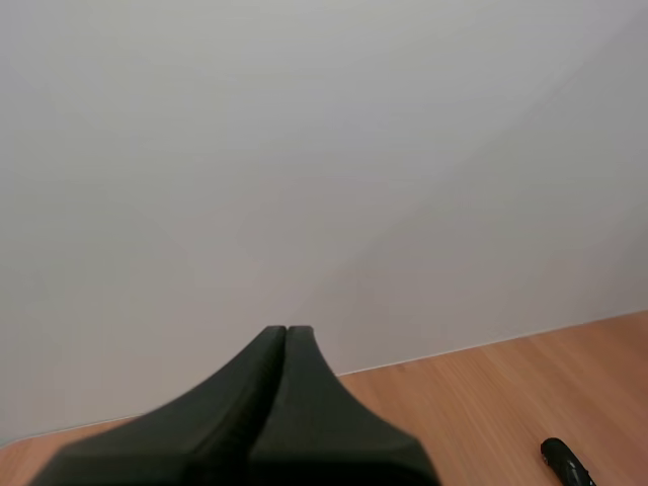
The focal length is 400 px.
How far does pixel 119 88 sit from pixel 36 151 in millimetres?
96

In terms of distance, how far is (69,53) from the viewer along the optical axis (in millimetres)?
323

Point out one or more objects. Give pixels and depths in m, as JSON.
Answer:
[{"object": "car", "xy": [567, 466], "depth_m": 0.404}]

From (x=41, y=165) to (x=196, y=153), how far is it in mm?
139

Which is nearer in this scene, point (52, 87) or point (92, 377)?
point (52, 87)

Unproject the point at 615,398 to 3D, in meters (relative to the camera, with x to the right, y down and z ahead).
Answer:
(0.363, 0.200, 0.498)

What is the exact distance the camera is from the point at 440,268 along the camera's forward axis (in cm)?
51.4

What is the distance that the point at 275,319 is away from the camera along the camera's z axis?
1.624 ft

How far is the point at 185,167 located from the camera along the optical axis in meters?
0.387

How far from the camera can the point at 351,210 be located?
0.449 meters

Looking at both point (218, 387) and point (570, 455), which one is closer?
point (218, 387)

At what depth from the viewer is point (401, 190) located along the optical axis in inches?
17.77

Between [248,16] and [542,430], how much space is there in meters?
0.546

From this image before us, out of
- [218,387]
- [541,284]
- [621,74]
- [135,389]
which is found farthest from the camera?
[541,284]

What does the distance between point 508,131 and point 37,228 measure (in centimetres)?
50.7

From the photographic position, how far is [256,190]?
41.4cm

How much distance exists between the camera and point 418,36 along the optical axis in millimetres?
379

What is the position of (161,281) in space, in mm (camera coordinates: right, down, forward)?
(-190, 45, 439)
